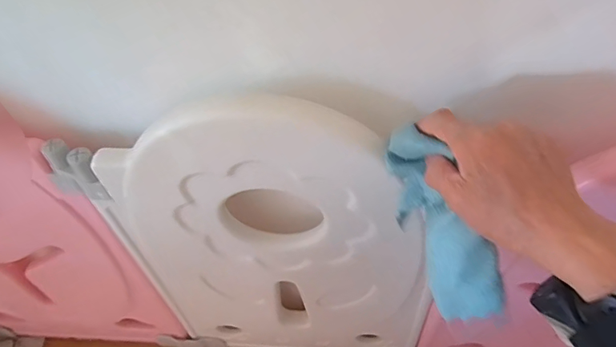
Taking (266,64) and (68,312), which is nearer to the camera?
(266,64)

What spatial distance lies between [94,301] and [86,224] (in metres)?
0.25

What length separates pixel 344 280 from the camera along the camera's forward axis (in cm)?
60.3

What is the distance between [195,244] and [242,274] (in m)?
0.09

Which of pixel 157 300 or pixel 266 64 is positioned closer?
pixel 266 64

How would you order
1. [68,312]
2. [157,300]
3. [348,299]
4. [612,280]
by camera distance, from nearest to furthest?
[612,280] < [348,299] < [157,300] < [68,312]

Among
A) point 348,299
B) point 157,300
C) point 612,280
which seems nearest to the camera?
point 612,280

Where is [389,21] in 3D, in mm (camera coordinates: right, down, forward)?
(77, -144, 416)

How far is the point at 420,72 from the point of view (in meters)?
0.42

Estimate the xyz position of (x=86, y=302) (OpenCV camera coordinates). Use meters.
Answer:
(-0.355, 0.205, 0.757)

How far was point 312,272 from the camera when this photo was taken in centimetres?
59.2

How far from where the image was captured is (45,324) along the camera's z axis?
0.86 metres

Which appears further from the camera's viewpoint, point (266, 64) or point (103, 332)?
point (103, 332)

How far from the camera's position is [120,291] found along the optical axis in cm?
71.2

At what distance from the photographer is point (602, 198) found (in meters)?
0.40

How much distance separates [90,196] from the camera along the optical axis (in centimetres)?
49.6

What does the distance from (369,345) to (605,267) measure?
602mm

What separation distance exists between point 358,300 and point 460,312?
29.4 cm

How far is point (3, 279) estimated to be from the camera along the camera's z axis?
71.9cm

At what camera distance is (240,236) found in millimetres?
539

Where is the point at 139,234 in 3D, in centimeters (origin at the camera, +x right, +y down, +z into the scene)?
(-19.9, 7.1, 55.4)

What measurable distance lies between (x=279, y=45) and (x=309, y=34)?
3.0 cm

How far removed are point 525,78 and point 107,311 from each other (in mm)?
726
